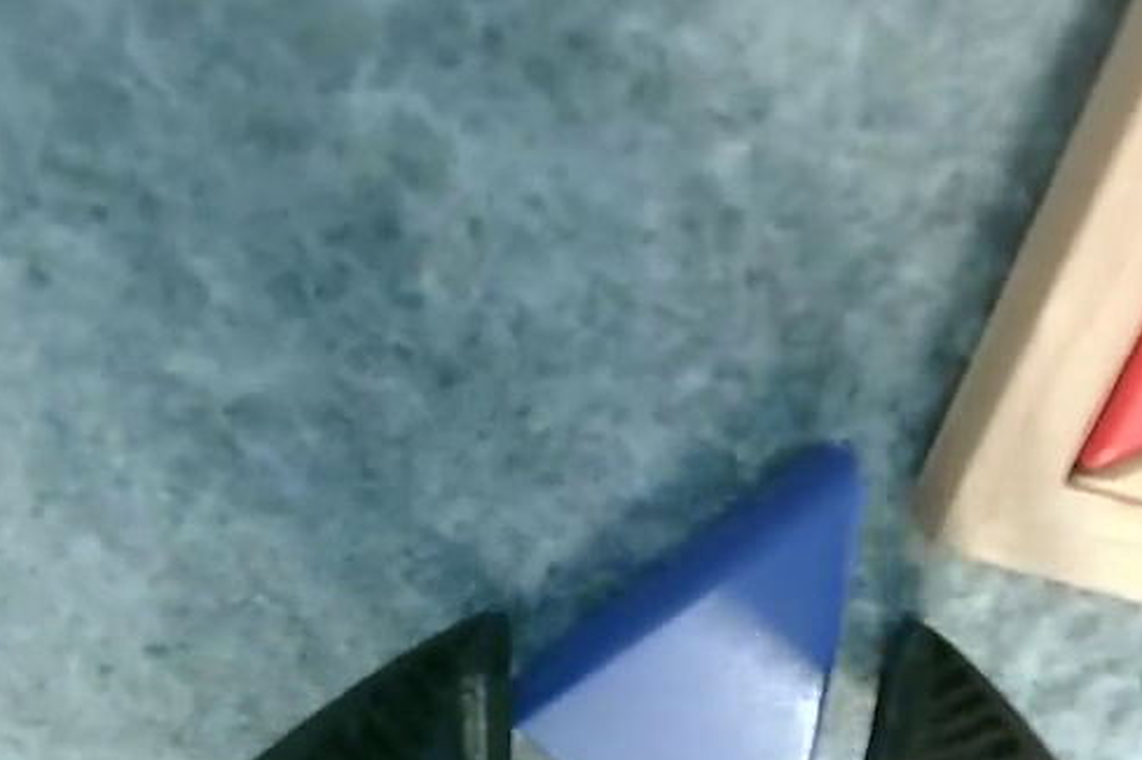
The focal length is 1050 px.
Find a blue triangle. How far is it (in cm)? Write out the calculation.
Position in the image: (677, 700)
Edges: (551, 645), (822, 698)
Apparent span = √((822 − 551)² + (698 − 645)²) = 276 px
True span ≈ 2.9 cm
Distance from the camera = focal length × true span / apparent span = 1050 × 2.9 / 276 = 11.0 cm
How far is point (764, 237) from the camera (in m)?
0.10
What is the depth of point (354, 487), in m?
0.11
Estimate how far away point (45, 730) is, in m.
0.12
